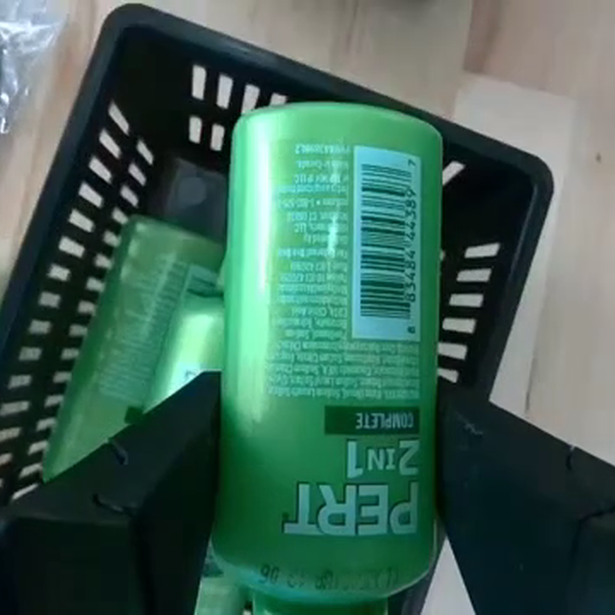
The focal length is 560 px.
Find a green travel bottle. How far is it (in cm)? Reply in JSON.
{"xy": [323, 537], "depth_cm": 7.6}
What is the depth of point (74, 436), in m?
0.137
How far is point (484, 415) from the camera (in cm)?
8.4
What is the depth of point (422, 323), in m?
0.084
